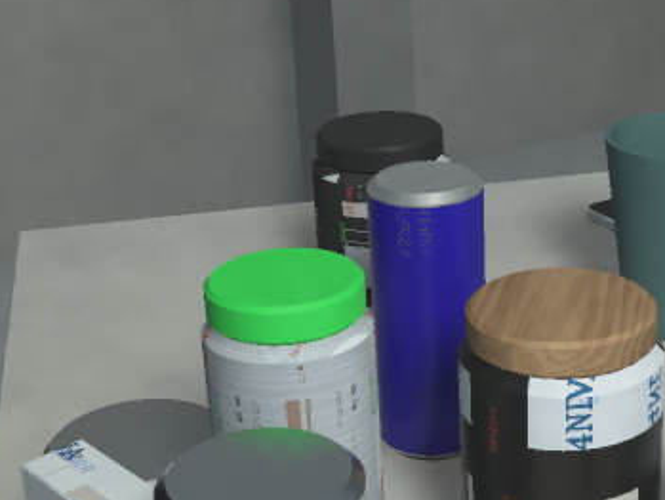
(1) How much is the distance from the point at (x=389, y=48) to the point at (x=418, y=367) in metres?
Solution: About 1.55 metres.
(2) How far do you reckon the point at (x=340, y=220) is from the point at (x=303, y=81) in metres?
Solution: About 1.86 metres.
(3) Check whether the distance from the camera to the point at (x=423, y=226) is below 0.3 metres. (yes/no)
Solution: No.
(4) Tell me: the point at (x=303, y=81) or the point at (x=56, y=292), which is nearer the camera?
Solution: The point at (x=56, y=292).
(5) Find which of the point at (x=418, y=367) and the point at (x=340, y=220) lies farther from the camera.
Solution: The point at (x=340, y=220).
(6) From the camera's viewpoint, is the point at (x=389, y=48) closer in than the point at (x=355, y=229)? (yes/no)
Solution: No.
